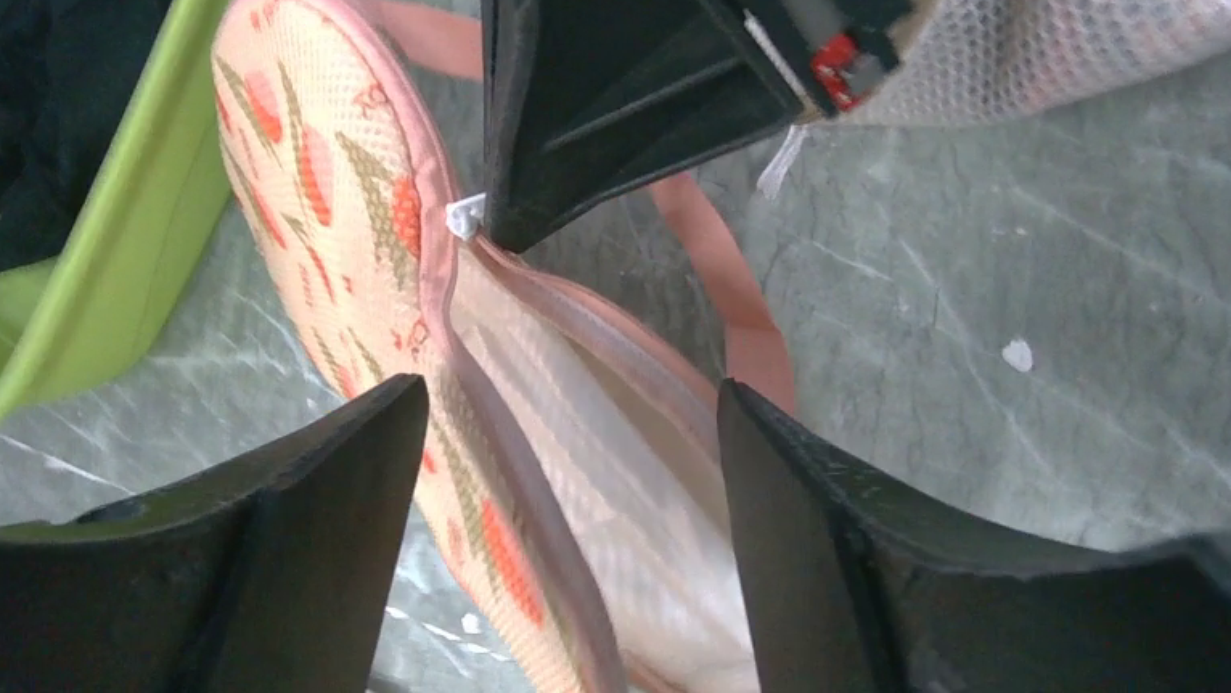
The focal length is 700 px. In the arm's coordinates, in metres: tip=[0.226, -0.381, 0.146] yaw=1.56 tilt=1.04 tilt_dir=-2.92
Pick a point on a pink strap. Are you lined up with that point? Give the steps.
Pink strap: at (749, 330)
Where the gripper would land if lowered vertically: (618, 392)
Error right in the image: about 0.017 m
Error up in the image: about 0.024 m
Image right, in the arm's axes = (cos(yaw), sin(yaw)) = (cos(1.56), sin(1.56)) = (0.011, 1.000)
Image up, in the arm's axes = (-sin(yaw), cos(yaw)) = (-1.000, 0.011)
Move = error right * image right + error up * image up = 0.017 * (0.011, 1.000) + 0.024 * (-1.000, 0.011) = (-0.024, 0.017) m
New position = tip + move = (0.226, -0.381) + (-0.024, 0.017) = (0.202, -0.364) m
Length of the move = sqrt((-0.024)^2 + 0.017^2) = 0.029 m
Lined up (within 0.02 m)? 0.029 >= 0.02, so no
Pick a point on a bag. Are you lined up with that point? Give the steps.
Bag: at (603, 412)
Where the gripper would land if lowered vertically: (618, 392)
Error right in the image: about -0.003 m
Error up in the image: about -0.005 m
Image right, in the arm's axes = (cos(yaw), sin(yaw)) = (cos(1.56), sin(1.56)) = (0.011, 1.000)
Image up, in the arm's axes = (-sin(yaw), cos(yaw)) = (-1.000, 0.011)
Move = error right * image right + error up * image up = -0.003 * (0.011, 1.000) + (-0.005) * (-1.000, 0.011) = (0.005, -0.003) m
New position = tip + move = (0.226, -0.381) + (0.005, -0.003) = (0.231, -0.384) m
Length of the move = sqrt(0.005^2 + (-0.003)^2) = 0.006 m
Lined up (within 0.02 m)? 0.006 < 0.02, so yes
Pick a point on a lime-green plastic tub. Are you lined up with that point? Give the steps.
Lime-green plastic tub: at (58, 323)
Where the gripper would land if lowered vertically: (618, 392)
Error right in the image: about -0.268 m
Error up in the image: about 0.026 m
Image right, in the arm's axes = (cos(yaw), sin(yaw)) = (cos(1.56), sin(1.56)) = (0.011, 1.000)
Image up, in the arm's axes = (-sin(yaw), cos(yaw)) = (-1.000, 0.011)
Move = error right * image right + error up * image up = -0.268 * (0.011, 1.000) + 0.026 * (-1.000, 0.011) = (-0.029, -0.268) m
New position = tip + move = (0.226, -0.381) + (-0.029, -0.268) = (0.197, -0.649) m
Length of the move = sqrt((-0.029)^2 + (-0.268)^2) = 0.270 m
Lined up (within 0.02 m)? 0.270 >= 0.02, so no
